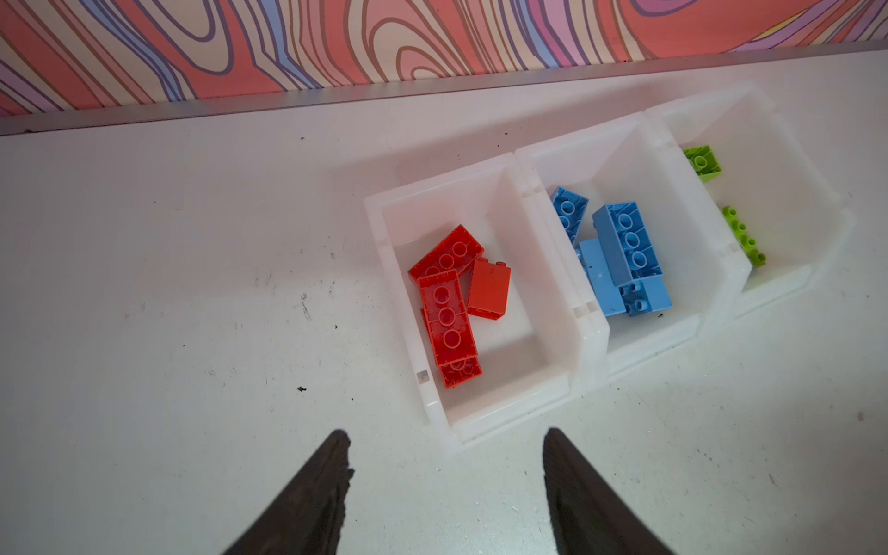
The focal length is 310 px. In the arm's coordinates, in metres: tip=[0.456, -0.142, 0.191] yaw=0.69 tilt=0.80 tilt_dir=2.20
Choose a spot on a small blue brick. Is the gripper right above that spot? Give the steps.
Small blue brick: pixel (590, 253)
Where the gripper would land: (432, 419)
Error right in the picture ≈ 0.137 m
Error up in the picture ≈ 0.120 m
Picture right, in the arm's axes = (cos(yaw), sin(yaw)) = (cos(0.69), sin(0.69)) = (0.771, 0.637)
Picture up, in the arm's axes = (-sin(yaw), cos(yaw)) = (-0.637, 0.771)
Move = error right * picture right + error up * picture up = 0.137 * (0.771, 0.637) + 0.120 * (-0.637, 0.771) = (0.029, 0.180) m
Goal = tip + move = (0.456, -0.142) + (0.029, 0.180) = (0.485, 0.038) m
Length of the move = sqrt(0.029^2 + 0.180^2) = 0.182 m
Lined up (within 0.02 m)? 0.182 >= 0.02, so no
